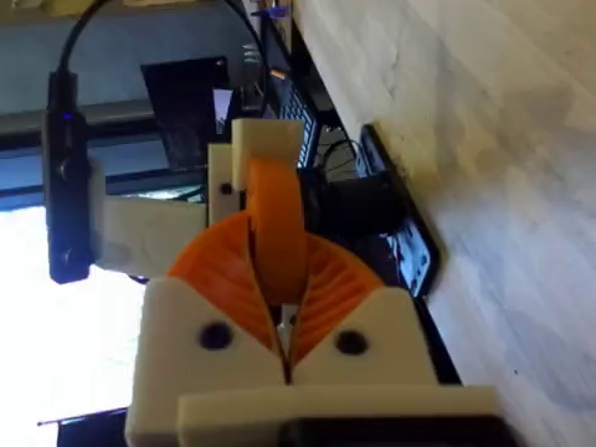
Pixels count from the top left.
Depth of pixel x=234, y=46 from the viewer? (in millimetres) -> That's 2829 mm.
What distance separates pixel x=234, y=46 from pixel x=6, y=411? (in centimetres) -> Approximately 248.6 cm.
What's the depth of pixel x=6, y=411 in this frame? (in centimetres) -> It's about 243.0 cm away.
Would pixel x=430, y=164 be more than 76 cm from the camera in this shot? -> no
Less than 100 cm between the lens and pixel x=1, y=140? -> no
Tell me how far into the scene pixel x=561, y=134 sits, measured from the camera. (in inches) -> That's 9.5 in.
